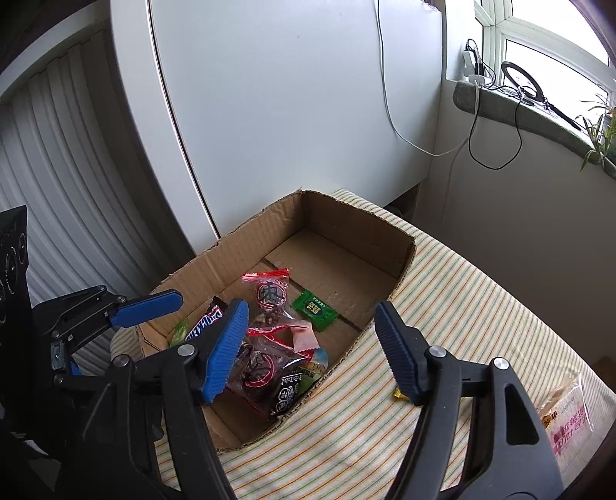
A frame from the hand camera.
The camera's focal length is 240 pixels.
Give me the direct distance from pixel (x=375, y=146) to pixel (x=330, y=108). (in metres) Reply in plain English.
It's about 0.148 m.

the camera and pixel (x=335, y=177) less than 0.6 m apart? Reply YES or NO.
YES

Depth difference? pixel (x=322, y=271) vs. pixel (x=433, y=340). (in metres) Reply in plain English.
Roughly 0.071 m farther from the camera.

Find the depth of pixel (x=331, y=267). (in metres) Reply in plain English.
About 0.276 m.

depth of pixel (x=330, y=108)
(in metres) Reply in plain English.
Looks like 0.307 m.

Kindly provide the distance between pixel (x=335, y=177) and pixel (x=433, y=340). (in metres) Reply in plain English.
Looks like 0.298 m.

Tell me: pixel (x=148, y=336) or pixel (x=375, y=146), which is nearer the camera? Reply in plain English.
That's pixel (x=148, y=336).

